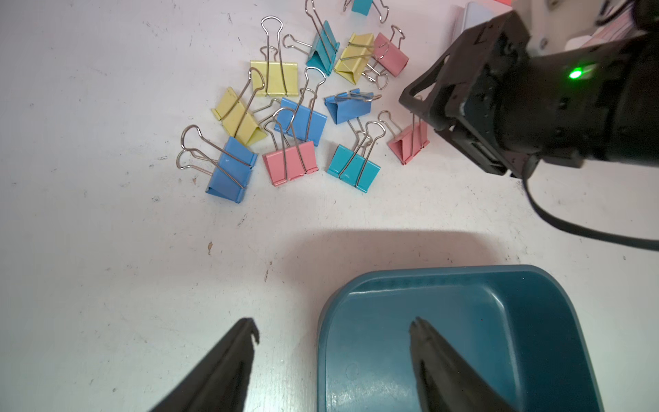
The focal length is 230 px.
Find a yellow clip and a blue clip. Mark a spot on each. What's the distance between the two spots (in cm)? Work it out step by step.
Yellow clip: pixel (351, 65), depth ≈ 28.5 cm
Blue clip: pixel (348, 105), depth ≈ 26.9 cm
Difference across the image ≈ 5.3 cm
Depth difference = 28.5 - 26.9 = 1.6 cm
Total distance = √(difference across the image² + depth difference²) = √(5.3² + 1.6²) = 5.5 cm
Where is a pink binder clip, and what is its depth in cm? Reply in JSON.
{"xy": [291, 162], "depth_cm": 23.7}
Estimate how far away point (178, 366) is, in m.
0.182
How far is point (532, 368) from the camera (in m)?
0.229
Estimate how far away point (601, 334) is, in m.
0.294
